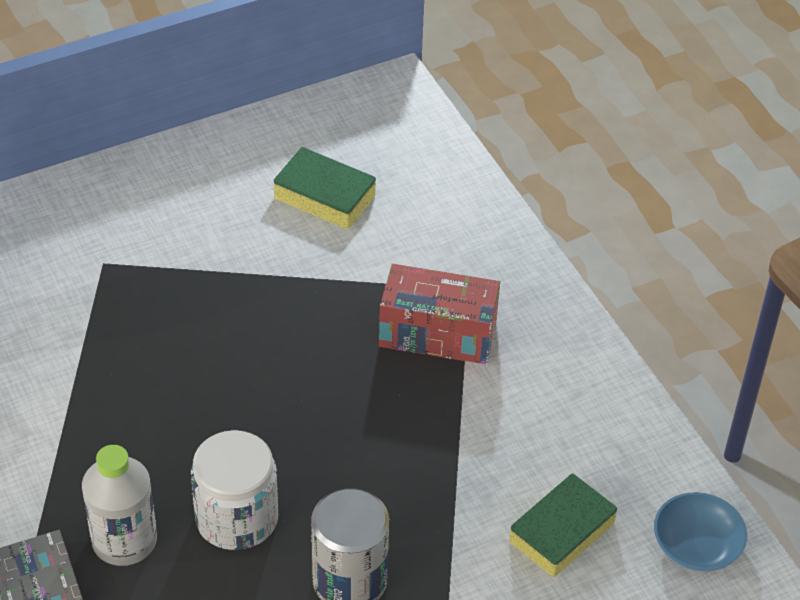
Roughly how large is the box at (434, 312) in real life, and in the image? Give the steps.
Physical span ≈ 12.4 cm
Edge pixels: (381, 304), (495, 323)
Span in pixels = √((495 - 381)² + (323 - 304)²) = 116 px
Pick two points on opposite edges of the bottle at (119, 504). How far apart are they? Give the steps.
Physical span ≈ 6.4 cm
Edge pixels: (86, 510), (152, 499)
Span in pixels = √((152 - 86)² + (510 - 499)²) = 67 px
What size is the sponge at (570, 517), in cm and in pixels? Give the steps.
Physical span ≈ 9.9 cm
Edge pixels: (527, 556), (597, 493)
Span in pixels = √((597 - 527)² + (556 - 493)²) = 94 px
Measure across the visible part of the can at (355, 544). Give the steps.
Physical span ≈ 7.1 cm
Edge pixels: (312, 544), (387, 544)
Span in pixels = 387 - 312 = 75 px
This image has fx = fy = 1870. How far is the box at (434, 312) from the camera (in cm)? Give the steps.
Distance from the camera = focal length · physical span / span in pixels = 1870 · 12.4 / 116 = 199.9 cm
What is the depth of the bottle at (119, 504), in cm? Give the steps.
Distance from the camera = focal length · physical span / span in pixels = 1870 · 6.4 / 67 = 178.6 cm
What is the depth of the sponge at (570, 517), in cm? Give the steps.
Distance from the camera = focal length · physical span / span in pixels = 1870 · 9.9 / 94 = 196.9 cm
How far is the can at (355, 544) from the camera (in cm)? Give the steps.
Distance from the camera = focal length · physical span / span in pixels = 1870 · 7.1 / 75 = 177.0 cm
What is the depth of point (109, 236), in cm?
215.4
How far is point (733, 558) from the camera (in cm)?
185.5
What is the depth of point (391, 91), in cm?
232.9
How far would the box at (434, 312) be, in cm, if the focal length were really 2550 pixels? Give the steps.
Distance from the camera = focal length · physical span / span in pixels = 2550 · 12.4 / 116 = 272.6 cm
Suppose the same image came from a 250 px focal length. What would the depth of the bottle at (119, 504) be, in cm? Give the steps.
Distance from the camera = focal length · physical span / span in pixels = 250 · 6.4 / 67 = 23.9 cm
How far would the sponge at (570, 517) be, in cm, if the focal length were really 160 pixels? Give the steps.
Distance from the camera = focal length · physical span / span in pixels = 160 · 9.9 / 94 = 16.9 cm
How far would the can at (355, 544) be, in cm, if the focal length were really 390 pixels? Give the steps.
Distance from the camera = focal length · physical span / span in pixels = 390 · 7.1 / 75 = 36.9 cm
